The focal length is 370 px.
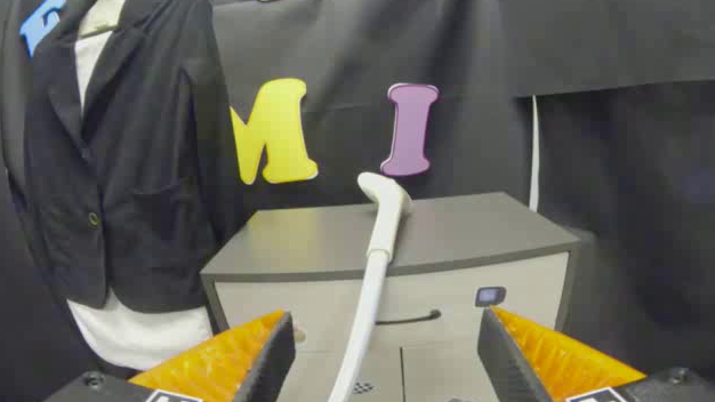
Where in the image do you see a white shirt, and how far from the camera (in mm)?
(134,331), 527 mm

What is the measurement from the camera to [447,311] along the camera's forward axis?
505 mm

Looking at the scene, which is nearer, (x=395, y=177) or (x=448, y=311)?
(x=448, y=311)

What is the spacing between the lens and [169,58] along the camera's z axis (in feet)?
1.621

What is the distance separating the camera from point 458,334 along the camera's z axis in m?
0.514

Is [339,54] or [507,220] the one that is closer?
[507,220]

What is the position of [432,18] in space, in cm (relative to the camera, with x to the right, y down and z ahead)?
(20.0, -58.3, 91.7)

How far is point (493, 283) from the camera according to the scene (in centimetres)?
49.6

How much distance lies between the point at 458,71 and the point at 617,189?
565 millimetres

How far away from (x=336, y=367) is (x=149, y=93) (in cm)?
55.9

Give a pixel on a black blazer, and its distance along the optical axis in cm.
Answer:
(122, 155), 49.7 cm

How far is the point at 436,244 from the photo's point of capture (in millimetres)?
543

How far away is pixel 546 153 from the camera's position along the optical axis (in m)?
0.972

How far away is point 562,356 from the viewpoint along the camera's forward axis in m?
0.099

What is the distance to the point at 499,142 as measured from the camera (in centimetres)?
99.5

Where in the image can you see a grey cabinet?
(382, 326)

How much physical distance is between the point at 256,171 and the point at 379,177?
1.449 ft

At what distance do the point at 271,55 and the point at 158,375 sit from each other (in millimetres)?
968

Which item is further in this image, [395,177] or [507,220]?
[395,177]

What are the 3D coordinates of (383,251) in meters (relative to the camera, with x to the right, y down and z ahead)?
(0.033, 0.077, 0.489)
